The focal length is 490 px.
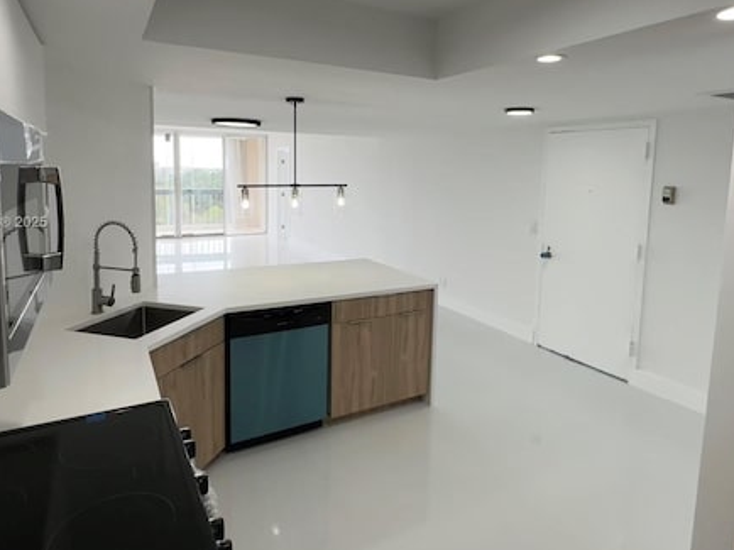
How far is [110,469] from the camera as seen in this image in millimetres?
1290

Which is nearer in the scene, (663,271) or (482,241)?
(663,271)

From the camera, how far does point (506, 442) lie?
3207 mm

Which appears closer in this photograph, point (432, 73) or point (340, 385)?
point (432, 73)

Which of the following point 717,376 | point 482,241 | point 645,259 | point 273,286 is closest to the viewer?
point 717,376

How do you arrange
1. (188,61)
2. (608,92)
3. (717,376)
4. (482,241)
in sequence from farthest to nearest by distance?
(482,241) > (608,92) > (188,61) > (717,376)

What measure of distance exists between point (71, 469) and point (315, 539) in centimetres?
142

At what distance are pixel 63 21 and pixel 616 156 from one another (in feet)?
12.8

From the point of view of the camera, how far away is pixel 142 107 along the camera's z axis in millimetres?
2933

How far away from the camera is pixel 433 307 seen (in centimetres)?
347

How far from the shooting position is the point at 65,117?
2.69 meters

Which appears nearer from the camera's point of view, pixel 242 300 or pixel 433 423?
pixel 242 300

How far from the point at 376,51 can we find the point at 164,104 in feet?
8.61

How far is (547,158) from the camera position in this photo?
4.58 m

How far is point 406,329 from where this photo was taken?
3.42 meters

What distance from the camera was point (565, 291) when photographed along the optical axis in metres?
4.59

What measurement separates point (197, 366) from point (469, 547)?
5.03 feet

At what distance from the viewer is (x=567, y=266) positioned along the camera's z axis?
4555 mm

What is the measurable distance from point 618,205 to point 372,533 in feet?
10.3

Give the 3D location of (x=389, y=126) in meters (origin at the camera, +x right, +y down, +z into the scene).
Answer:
(0.24, -1.57, 5.01)

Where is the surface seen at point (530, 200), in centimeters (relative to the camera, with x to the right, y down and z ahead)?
(164, -76, 485)

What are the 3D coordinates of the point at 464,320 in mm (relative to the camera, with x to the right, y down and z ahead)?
(1120, 497, 5720)

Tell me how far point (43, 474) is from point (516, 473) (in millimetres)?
2388
